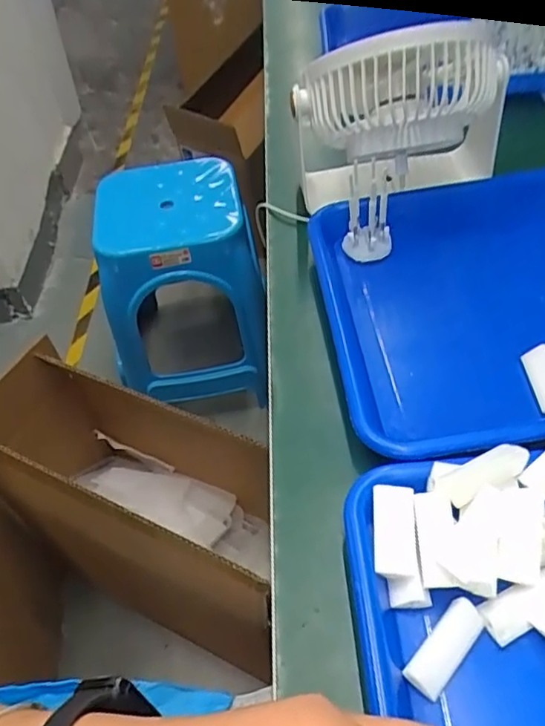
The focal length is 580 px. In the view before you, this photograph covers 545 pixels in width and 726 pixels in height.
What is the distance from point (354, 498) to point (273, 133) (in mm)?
474

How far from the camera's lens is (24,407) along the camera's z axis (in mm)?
967

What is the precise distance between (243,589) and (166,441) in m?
0.382

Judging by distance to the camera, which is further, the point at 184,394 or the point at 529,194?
the point at 184,394

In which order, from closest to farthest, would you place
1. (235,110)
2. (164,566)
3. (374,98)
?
(374,98) → (164,566) → (235,110)

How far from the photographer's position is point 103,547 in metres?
0.738

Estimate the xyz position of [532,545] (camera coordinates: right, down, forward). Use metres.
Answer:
(0.128, 0.090, 0.285)

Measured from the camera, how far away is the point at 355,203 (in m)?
0.457

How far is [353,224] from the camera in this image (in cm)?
46.5

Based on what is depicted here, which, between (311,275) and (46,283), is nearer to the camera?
(311,275)

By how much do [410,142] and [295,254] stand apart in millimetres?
128

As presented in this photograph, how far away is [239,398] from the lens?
125.3 cm

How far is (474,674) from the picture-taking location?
275 millimetres

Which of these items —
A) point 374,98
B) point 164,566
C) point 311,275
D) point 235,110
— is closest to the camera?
point 374,98

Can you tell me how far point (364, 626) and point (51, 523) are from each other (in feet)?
2.032

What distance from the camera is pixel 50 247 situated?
5.402 feet

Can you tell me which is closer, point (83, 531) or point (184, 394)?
point (83, 531)

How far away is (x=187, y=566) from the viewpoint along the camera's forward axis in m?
0.664

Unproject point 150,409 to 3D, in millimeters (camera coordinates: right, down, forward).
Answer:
(-196, 75, 933)

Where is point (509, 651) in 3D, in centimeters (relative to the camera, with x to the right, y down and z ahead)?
(11.4, 13.9, 27.9)

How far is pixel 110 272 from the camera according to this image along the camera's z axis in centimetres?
104.6

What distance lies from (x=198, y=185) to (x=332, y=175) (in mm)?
566

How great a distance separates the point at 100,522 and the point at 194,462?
292mm
